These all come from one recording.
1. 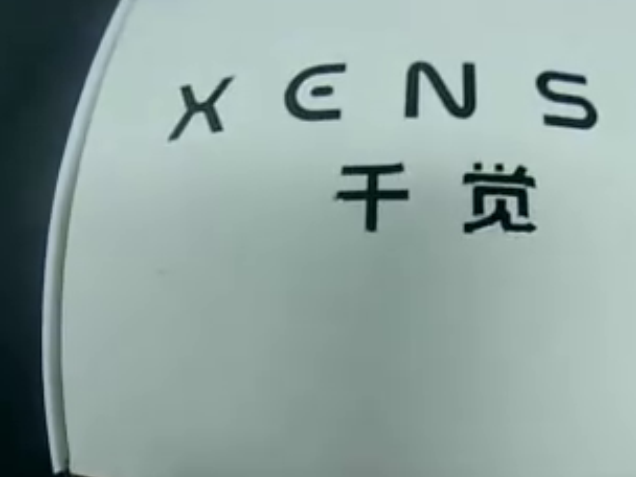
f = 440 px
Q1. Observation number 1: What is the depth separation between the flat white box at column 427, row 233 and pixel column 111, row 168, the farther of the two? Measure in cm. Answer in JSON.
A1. {"estimate_cm": 2.4}

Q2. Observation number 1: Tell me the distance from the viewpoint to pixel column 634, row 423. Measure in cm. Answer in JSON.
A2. {"estimate_cm": 7.1}

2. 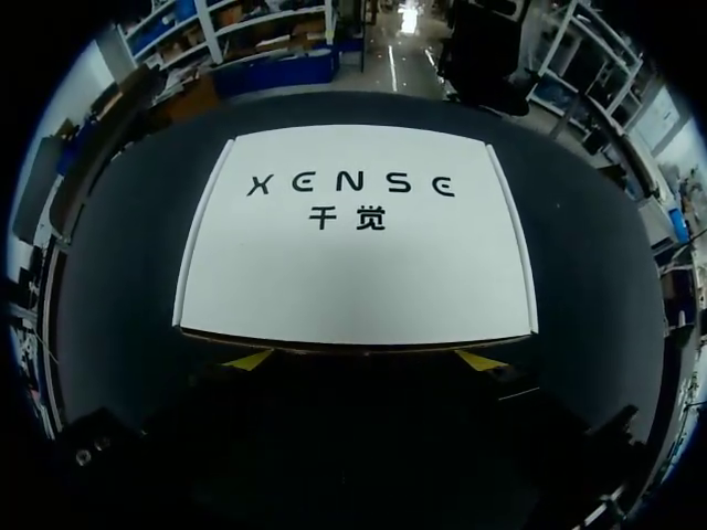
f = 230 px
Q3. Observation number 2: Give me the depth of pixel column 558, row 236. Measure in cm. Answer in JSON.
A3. {"estimate_cm": 17.3}

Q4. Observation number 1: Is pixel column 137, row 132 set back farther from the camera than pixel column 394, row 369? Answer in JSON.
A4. {"estimate": true}

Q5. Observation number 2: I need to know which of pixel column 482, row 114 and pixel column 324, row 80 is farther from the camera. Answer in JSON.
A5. {"estimate": "pixel column 324, row 80"}

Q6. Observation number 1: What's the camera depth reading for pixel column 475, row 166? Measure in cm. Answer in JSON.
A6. {"estimate_cm": 9.1}

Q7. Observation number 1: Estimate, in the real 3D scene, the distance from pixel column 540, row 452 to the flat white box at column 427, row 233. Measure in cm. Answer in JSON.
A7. {"estimate_cm": 5.3}

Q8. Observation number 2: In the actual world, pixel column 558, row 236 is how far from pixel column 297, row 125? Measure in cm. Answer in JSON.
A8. {"estimate_cm": 29.3}

